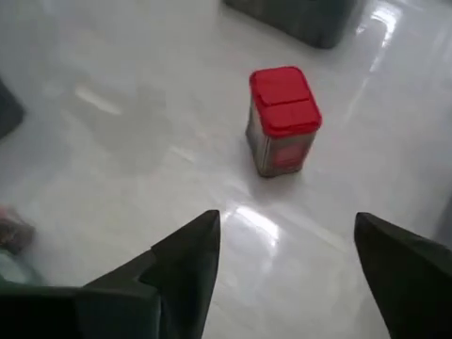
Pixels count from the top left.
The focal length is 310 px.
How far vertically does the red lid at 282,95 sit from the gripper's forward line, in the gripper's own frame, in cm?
2.7 centimetres up.
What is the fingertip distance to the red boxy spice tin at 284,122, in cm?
13.8 centimetres.
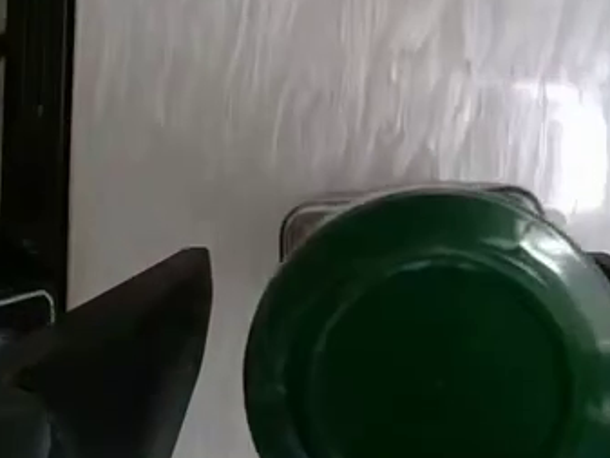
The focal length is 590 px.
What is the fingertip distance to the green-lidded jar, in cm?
4.7 centimetres.
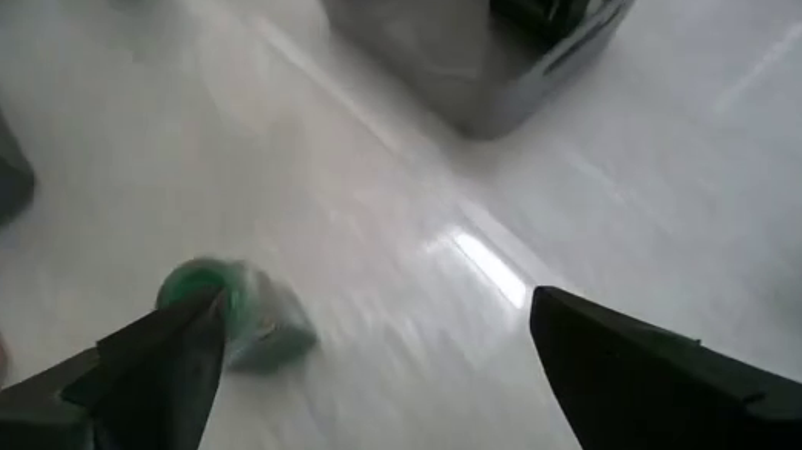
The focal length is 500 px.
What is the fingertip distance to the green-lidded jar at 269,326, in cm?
13.6 centimetres.
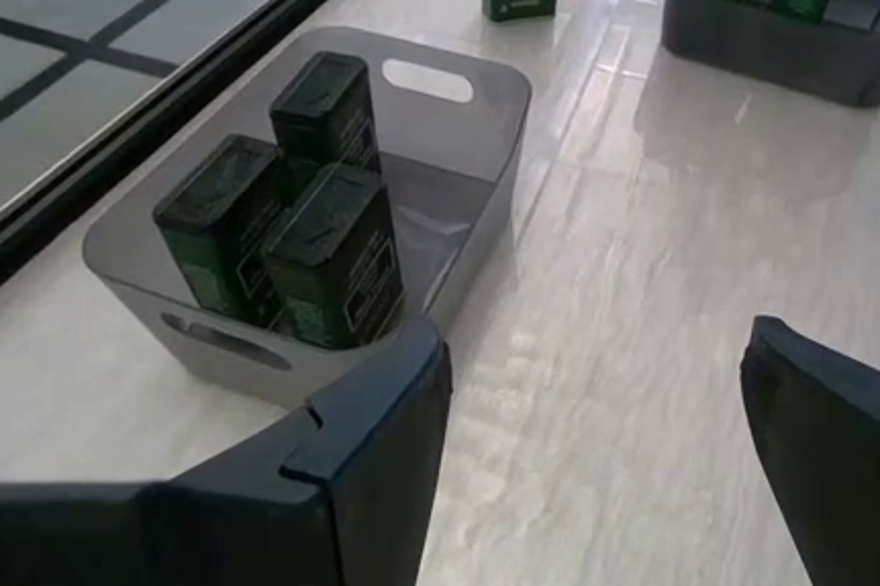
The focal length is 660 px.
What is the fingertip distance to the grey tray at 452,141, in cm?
30.8 centimetres.
